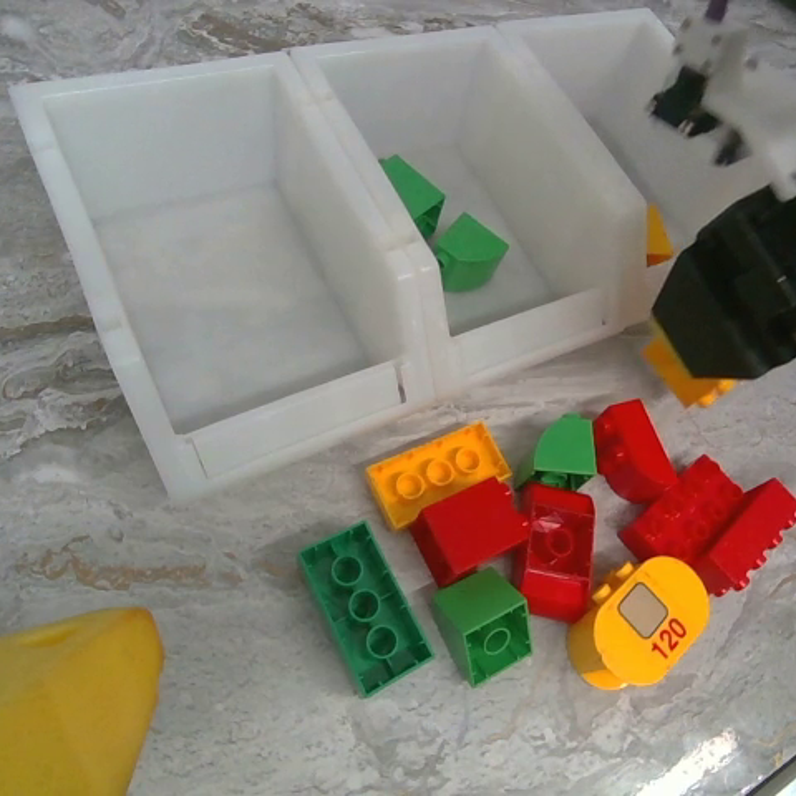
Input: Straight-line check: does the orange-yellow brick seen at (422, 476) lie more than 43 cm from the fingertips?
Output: No.
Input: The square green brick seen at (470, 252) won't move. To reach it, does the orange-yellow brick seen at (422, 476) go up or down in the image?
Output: Up.
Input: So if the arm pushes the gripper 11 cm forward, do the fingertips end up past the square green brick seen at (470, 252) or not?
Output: No.
